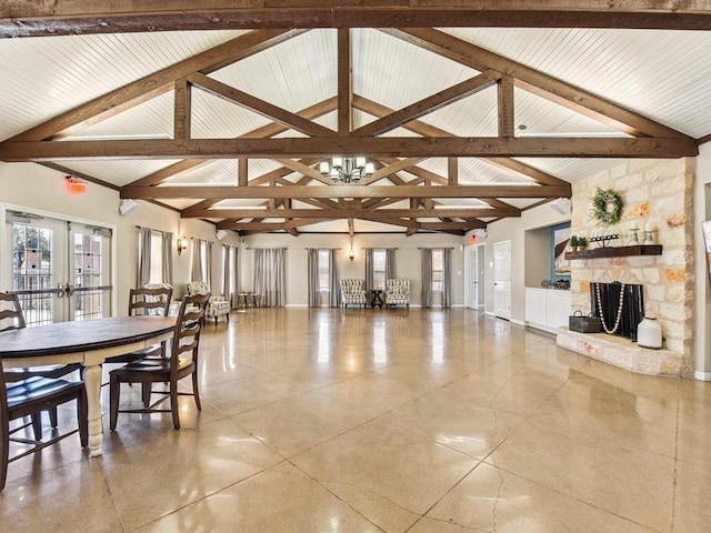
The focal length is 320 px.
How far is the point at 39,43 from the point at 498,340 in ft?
22.8

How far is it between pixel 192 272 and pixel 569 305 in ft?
27.3

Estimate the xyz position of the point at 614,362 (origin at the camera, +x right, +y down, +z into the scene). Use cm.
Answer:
(339, 126, 422)

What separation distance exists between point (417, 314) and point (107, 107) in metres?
7.94

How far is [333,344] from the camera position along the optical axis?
5.45 m

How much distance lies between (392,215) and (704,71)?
17.4ft

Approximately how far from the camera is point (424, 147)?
3.47m

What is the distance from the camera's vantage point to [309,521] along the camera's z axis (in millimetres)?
1590

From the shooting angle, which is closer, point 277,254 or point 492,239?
point 492,239

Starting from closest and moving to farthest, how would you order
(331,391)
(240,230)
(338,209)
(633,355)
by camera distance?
(331,391) < (633,355) < (338,209) < (240,230)

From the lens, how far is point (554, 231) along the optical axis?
725cm

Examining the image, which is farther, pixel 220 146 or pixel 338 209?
pixel 338 209

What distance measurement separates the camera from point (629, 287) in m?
4.46

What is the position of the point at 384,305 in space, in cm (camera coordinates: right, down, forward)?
(100, 135, 1102)

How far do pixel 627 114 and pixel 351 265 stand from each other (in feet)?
27.7

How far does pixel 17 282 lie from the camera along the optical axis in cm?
392

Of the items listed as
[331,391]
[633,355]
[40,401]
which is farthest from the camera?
[633,355]

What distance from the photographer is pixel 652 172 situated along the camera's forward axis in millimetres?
4098

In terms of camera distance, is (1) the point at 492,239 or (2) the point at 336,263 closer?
(1) the point at 492,239

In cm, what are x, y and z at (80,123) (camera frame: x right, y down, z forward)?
(-306, -159, 360)

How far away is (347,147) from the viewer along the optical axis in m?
3.46

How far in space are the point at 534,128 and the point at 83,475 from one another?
5.82 metres

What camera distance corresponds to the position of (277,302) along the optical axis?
11.1 meters
